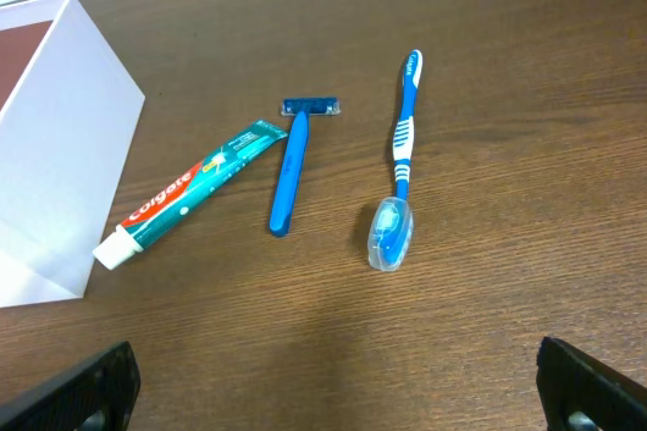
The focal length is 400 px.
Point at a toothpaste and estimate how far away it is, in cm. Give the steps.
Location: (150, 221)
Edge pixels: (101, 261), (271, 125)
Span in the image = sqrt((271 - 101)**2 + (261 - 125)**2) = 218 px
Real span ~ 14.2 cm
Distance from the camera = focal length * real span / span in the image = 400 * 14.2 / 218 = 26.1 cm
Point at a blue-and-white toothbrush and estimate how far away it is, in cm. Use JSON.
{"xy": [388, 233], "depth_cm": 20.7}
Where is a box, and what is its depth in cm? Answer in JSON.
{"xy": [42, 97], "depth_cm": 23.0}
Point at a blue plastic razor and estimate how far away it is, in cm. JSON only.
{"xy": [299, 108], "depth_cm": 29.6}
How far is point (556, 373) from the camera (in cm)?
8.7
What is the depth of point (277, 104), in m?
0.311
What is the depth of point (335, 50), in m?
0.337
